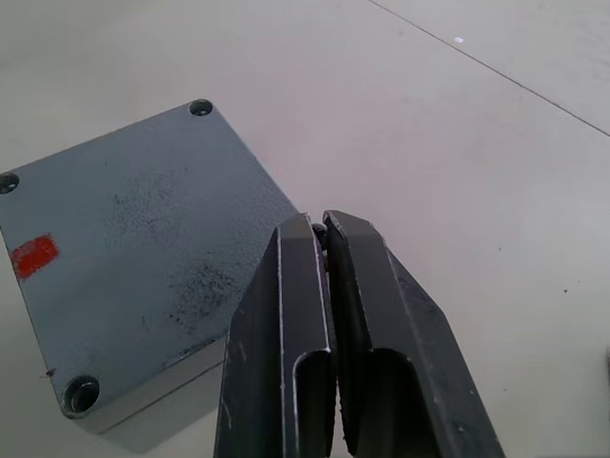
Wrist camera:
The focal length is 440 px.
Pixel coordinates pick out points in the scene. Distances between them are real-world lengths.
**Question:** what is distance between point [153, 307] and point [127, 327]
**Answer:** 0.7 cm

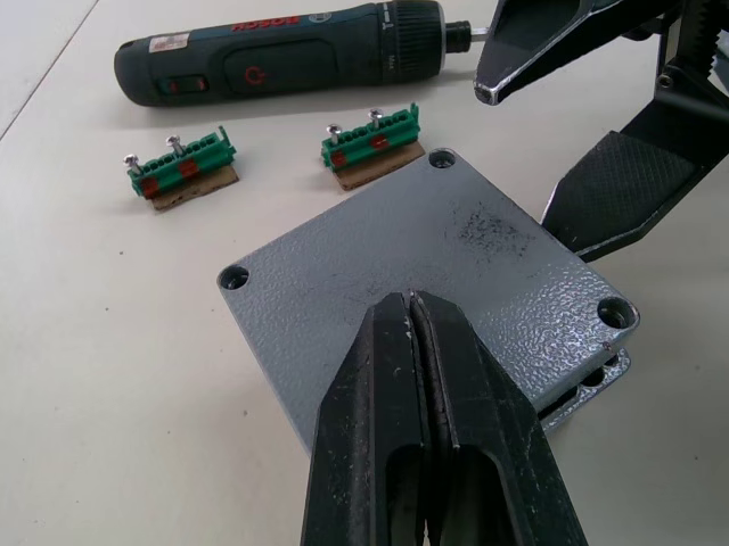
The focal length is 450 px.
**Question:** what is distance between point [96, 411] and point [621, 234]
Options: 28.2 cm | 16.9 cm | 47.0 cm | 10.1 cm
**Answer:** 16.9 cm

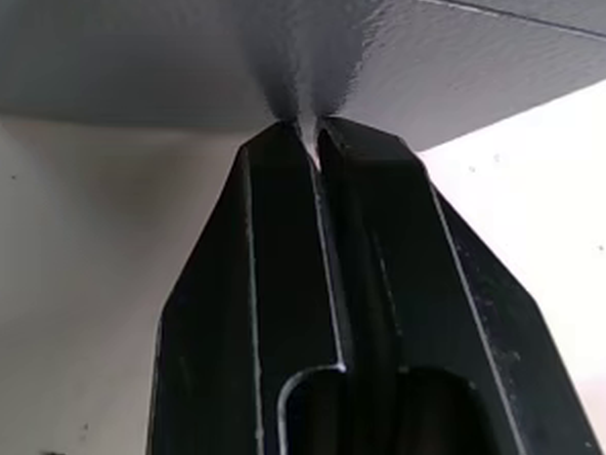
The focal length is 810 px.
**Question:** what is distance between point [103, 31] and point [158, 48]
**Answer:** 0.7 cm

